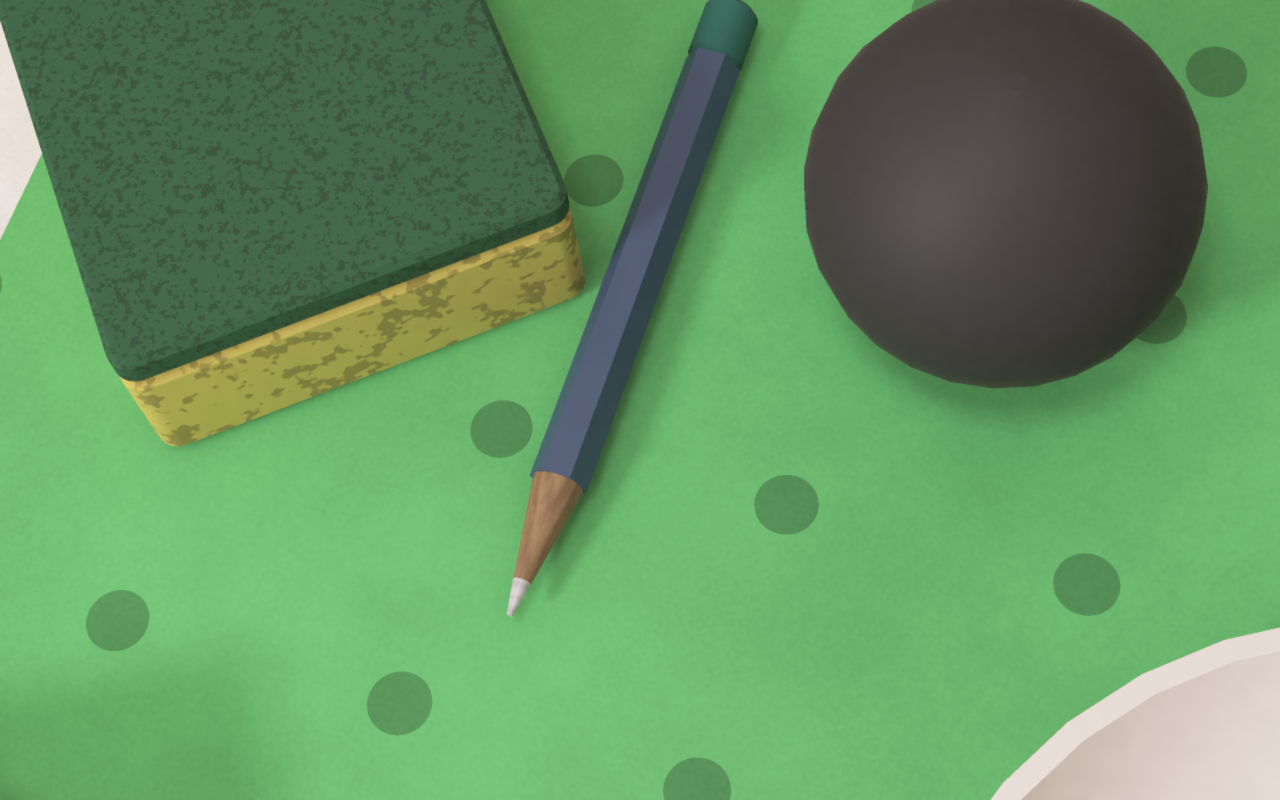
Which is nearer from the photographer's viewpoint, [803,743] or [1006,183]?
[1006,183]

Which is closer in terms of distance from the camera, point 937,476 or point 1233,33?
point 937,476

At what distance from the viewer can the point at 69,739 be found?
328 mm

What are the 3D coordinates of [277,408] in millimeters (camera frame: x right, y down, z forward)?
(-56, 1, 345)

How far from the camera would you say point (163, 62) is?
340 mm

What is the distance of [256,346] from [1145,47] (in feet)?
0.43

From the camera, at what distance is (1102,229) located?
0.972 feet

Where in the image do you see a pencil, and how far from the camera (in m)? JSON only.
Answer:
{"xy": [632, 282], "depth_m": 0.343}

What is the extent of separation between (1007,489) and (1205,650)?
5.3 cm

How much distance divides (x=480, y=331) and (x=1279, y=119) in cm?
13.0

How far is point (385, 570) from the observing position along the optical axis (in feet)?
1.10

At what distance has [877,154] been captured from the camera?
0.30 meters

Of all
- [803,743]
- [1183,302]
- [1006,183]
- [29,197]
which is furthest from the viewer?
[29,197]

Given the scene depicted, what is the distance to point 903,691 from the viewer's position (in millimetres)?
322

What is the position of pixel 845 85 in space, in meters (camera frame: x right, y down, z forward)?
(0.029, -0.044, 0.313)

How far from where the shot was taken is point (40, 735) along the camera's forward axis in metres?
0.33

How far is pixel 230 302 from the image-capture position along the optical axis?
322 mm

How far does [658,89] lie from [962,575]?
3.78 inches
